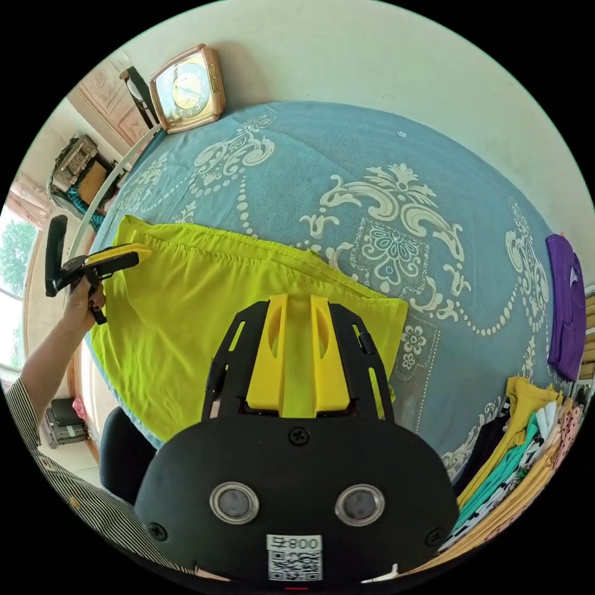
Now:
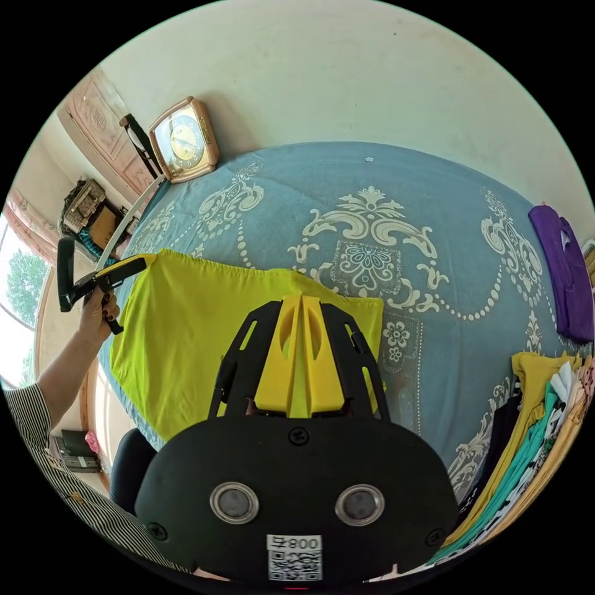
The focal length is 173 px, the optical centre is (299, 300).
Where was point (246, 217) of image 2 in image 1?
[251, 173]
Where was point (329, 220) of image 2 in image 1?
[353, 191]
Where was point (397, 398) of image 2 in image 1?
[403, 406]
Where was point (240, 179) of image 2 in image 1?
[247, 130]
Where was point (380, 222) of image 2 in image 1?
[411, 207]
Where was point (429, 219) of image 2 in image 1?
[460, 216]
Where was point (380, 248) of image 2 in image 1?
[409, 237]
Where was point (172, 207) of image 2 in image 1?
[165, 158]
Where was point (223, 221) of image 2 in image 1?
[222, 176]
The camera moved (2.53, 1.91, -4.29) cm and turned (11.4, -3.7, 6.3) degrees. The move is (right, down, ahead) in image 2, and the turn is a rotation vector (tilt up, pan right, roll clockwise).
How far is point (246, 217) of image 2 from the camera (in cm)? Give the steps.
In image 1: (251, 173)
Lens distortion: too large to triangulate
Estimated depth: about 33.4 cm
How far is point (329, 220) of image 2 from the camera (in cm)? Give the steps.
In image 1: (353, 191)
Lens distortion: too large to triangulate
Estimated depth: about 27.8 cm
